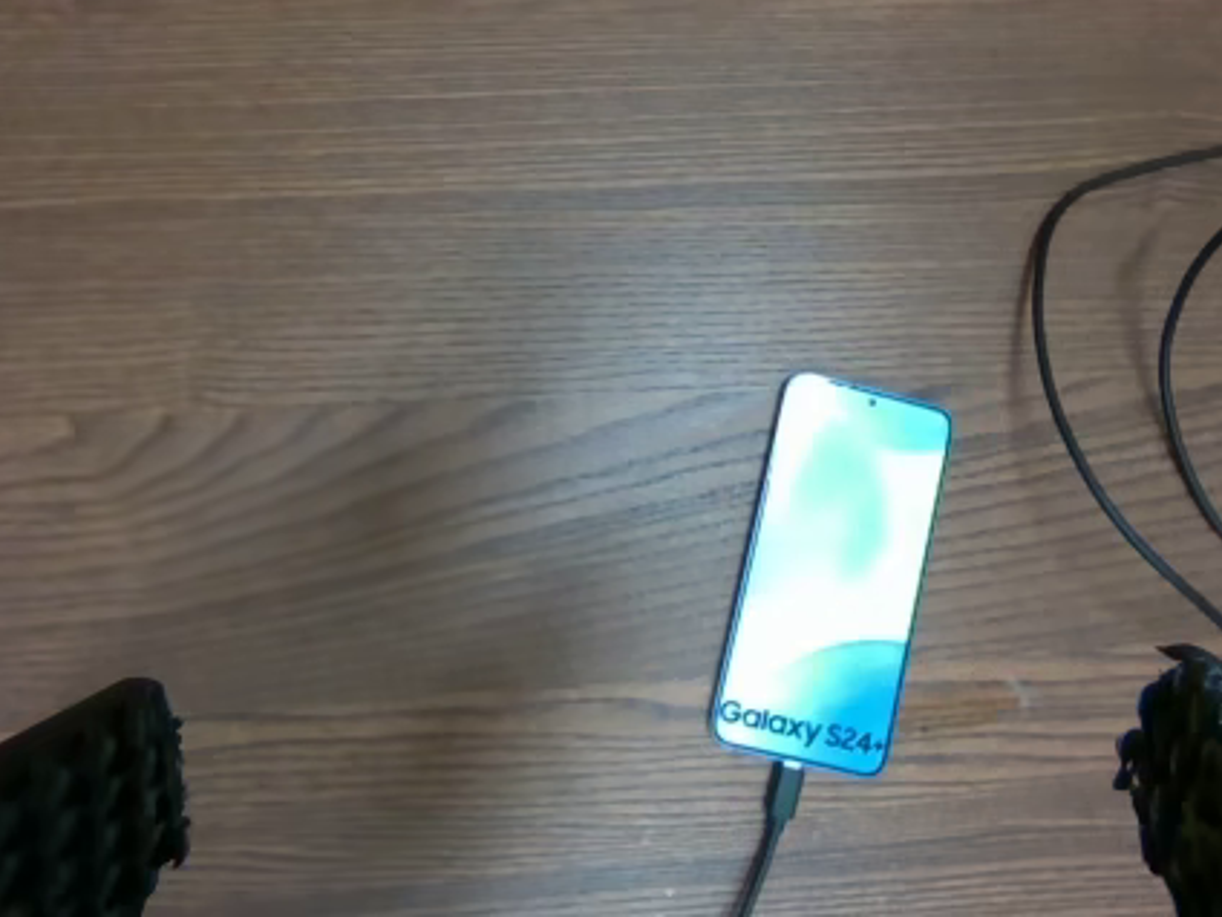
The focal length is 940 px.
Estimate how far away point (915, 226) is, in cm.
42.1
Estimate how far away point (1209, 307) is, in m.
0.431
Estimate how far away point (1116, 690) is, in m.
0.407
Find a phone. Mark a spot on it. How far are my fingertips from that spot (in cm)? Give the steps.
Where the fingertips would meet: pixel (621, 731), depth ≈ 9.5 cm
Phone: pixel (817, 647), depth ≈ 38.9 cm
Forward = object depth − fingertip depth = 38.9 − 9.5 = 29.4 cm
Right of the fingertips ≈ 7.8 cm
Down from the fingertips ≈ 6.9 cm
Total distance = √(forward² + right² + down²) = √(29.4² + 7.8² + 6.9²) = 31.2 cm
